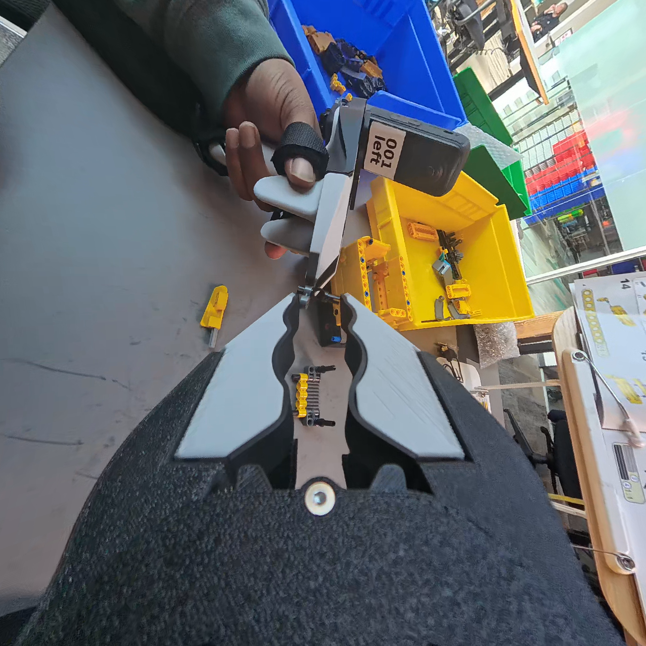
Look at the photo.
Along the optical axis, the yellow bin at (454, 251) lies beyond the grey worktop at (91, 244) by 341 mm.
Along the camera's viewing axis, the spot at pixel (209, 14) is 188 mm out.
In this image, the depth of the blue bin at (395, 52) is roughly 468 mm.
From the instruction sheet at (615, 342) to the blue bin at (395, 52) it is 555 mm.
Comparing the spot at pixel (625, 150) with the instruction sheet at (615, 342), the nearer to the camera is the instruction sheet at (615, 342).
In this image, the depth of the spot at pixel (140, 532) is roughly 50 mm.
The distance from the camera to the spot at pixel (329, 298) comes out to 157 mm.
